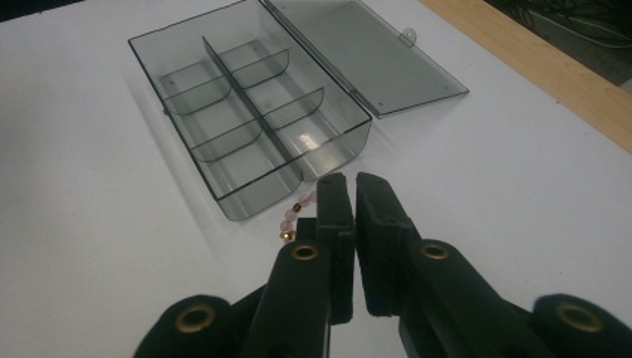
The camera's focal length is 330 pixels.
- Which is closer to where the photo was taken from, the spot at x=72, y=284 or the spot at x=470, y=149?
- The spot at x=72, y=284, it seems.
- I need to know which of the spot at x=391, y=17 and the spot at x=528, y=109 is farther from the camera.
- The spot at x=391, y=17 is more distant.
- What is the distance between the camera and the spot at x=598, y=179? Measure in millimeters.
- The camera is 265 mm from the spot at x=598, y=179.
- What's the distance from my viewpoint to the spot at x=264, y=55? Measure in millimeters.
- About 333 mm.
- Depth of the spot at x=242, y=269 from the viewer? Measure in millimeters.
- Close to 224 mm.
